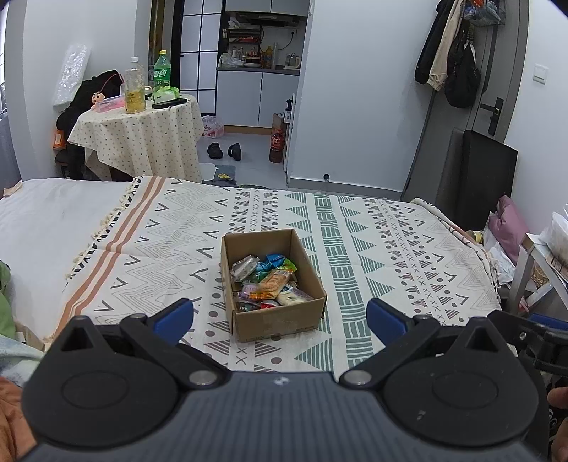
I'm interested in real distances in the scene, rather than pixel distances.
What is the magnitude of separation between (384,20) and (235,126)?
2017 mm

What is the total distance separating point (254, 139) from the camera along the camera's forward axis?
8.846 ft

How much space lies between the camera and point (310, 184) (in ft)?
6.325

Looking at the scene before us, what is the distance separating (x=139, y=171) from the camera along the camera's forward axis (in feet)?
3.024

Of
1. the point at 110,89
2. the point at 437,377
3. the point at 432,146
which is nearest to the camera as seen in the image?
the point at 437,377

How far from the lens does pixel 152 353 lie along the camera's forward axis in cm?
6.7

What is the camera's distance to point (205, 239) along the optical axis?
67.8 cm

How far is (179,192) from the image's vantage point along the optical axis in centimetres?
85.1

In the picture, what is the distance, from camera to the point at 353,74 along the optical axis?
4.708ft

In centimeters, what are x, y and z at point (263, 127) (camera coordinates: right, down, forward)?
(-18.3, -123.0, 281.3)

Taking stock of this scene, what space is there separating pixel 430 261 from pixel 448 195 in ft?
1.312

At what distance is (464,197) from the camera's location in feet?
2.752

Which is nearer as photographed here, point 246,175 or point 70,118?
point 70,118

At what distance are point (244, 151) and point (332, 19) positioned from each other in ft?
4.817

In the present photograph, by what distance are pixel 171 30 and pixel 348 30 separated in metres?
2.477

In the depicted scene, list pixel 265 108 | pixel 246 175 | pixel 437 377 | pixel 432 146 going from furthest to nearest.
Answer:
pixel 265 108, pixel 246 175, pixel 432 146, pixel 437 377

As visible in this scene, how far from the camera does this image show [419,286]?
1.987 feet

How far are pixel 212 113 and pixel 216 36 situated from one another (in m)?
1.043

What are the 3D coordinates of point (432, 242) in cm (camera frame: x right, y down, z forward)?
(48.9, 1.9, 74.7)

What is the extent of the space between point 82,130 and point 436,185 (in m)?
1.977

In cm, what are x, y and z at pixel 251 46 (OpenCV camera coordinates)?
(-34.1, -227.5, 255.1)

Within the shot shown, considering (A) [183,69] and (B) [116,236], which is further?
(A) [183,69]

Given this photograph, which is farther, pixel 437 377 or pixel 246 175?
pixel 246 175
